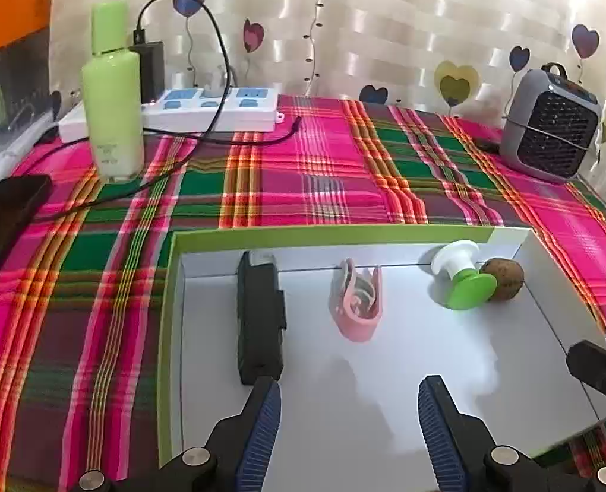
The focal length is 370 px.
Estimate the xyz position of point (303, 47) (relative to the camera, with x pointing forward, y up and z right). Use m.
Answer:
(0.446, 0.271, -0.006)

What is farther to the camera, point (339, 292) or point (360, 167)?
point (360, 167)

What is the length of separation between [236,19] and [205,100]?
16.4 cm

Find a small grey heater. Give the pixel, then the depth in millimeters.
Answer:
(551, 124), 330 millimeters

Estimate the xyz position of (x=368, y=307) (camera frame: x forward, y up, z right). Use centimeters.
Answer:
(19.1, -3.3, 3.5)

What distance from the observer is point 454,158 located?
379 millimetres

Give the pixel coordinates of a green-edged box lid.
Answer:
(169, 317)

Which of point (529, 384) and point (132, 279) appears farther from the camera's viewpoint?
point (132, 279)

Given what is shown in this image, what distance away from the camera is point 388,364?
0.591ft

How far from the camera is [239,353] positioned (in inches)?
6.25

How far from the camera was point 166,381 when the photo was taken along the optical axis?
13.7 centimetres

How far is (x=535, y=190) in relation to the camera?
0.357 m

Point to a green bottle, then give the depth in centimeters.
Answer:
(111, 97), 23.6 centimeters

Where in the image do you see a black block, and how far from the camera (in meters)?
(260,320), 0.164 meters

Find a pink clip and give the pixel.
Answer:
(358,299)

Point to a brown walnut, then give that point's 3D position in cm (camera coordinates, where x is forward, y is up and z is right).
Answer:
(504, 279), at (20.3, -1.9, 12.5)

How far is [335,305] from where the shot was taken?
0.206 metres

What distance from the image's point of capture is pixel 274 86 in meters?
0.478

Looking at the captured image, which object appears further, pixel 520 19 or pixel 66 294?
pixel 520 19

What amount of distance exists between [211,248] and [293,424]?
10.3cm

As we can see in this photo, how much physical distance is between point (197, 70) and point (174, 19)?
90 millimetres

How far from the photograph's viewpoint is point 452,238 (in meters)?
0.224

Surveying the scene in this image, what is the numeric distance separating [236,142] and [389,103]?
274 mm
